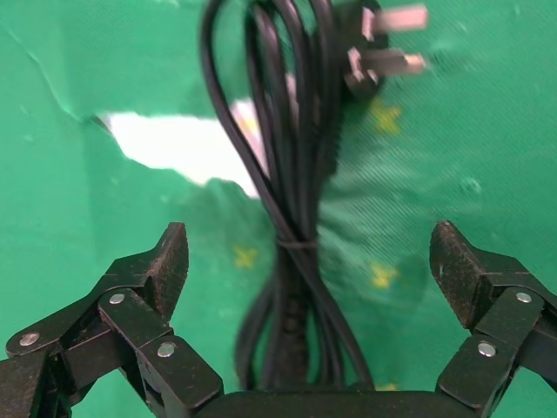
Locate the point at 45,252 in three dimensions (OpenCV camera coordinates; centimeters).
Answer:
(-13.7, 2.6, 22.4)

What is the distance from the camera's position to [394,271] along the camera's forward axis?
7.07 inches

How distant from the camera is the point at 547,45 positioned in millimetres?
150

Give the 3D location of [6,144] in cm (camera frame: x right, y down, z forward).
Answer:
(-15.4, -3.7, 21.7)

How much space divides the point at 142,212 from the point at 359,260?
0.384ft

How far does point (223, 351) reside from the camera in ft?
0.69

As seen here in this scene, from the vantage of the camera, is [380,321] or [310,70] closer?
[310,70]

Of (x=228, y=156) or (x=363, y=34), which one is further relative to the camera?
(x=228, y=156)

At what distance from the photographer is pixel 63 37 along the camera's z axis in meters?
0.20

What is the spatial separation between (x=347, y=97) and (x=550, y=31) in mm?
83

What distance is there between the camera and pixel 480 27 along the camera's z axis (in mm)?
154

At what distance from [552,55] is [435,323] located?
0.414ft

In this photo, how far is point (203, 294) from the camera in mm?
206

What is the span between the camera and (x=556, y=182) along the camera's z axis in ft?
0.52

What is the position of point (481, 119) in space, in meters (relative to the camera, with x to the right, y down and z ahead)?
(0.087, -0.038, 0.160)

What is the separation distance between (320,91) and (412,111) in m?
0.05

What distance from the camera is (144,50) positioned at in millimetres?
188

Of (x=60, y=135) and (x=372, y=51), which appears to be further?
(x=60, y=135)

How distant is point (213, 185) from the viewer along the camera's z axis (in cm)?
19.3

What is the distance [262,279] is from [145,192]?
0.253ft

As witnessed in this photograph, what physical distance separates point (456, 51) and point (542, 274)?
10.5 centimetres
